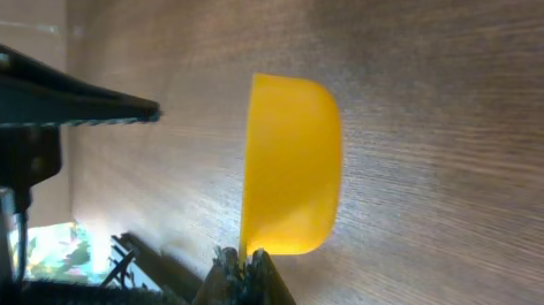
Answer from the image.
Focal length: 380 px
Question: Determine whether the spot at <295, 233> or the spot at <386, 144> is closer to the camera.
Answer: It's the spot at <295, 233>.

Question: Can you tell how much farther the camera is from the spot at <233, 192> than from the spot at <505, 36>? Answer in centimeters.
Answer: 15.2 cm more distance.

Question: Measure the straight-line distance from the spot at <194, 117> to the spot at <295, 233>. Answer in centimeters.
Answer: Approximately 25.4 cm.

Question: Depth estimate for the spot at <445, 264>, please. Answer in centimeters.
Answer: The spot at <445, 264> sits about 17.5 cm away.

